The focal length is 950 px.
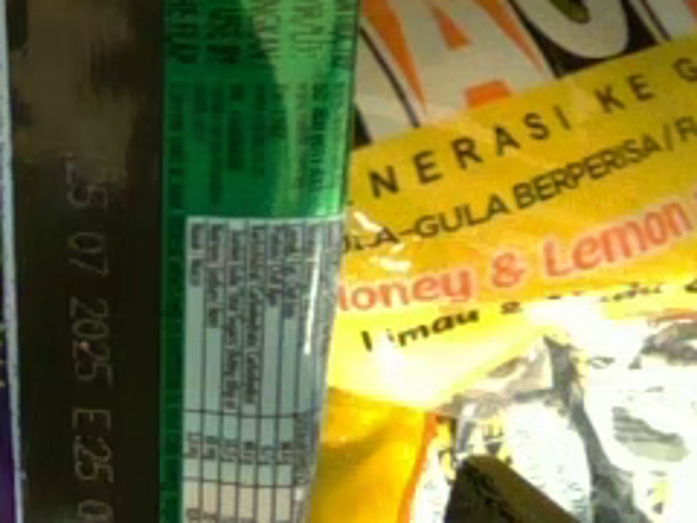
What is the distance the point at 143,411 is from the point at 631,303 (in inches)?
2.48

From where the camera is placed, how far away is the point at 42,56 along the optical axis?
0.070 meters

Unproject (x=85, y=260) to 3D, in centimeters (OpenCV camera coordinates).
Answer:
(-2.2, 0.0, 7.5)

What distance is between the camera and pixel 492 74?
0.354 feet

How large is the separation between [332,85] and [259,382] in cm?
2.5

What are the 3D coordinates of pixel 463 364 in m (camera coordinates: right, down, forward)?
(0.014, 0.013, 0.125)

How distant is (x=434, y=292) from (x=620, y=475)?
5.0 cm

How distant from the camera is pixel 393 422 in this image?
0.443 feet

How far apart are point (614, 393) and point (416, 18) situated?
61mm

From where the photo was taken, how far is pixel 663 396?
0.136 meters

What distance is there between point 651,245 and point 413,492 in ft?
0.152

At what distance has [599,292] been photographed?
0.380 ft

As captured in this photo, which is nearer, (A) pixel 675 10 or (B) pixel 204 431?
(B) pixel 204 431

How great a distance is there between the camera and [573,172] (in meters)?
0.110

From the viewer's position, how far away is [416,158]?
0.102m

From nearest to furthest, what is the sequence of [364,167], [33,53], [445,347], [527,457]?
1. [33,53]
2. [364,167]
3. [445,347]
4. [527,457]

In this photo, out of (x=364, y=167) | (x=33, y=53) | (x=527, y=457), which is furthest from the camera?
(x=527, y=457)

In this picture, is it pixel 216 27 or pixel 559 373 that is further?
pixel 559 373

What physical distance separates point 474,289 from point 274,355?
38 mm

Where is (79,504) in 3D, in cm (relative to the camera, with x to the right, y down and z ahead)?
(-2.4, 2.2, 8.4)

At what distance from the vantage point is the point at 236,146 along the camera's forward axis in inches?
2.90

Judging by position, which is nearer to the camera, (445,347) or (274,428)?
(274,428)

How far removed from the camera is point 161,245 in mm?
76
